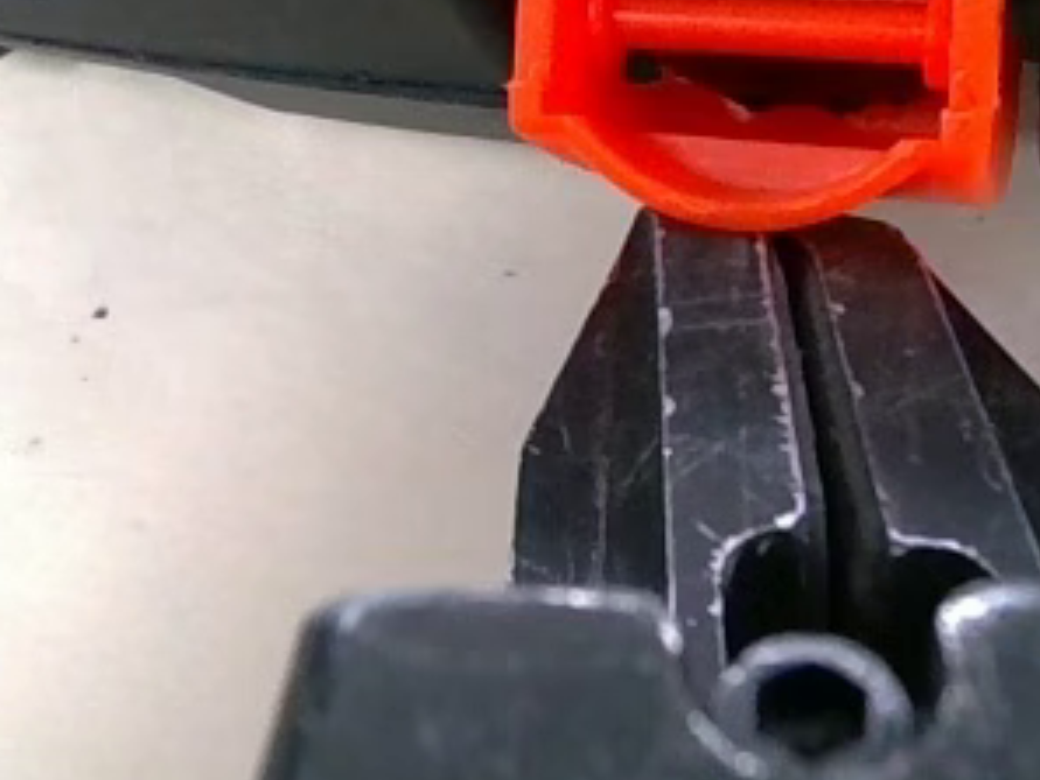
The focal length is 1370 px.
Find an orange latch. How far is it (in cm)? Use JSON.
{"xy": [751, 96], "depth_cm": 8.4}
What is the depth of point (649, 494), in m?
0.065
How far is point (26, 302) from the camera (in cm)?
13.9
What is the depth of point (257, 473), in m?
0.127
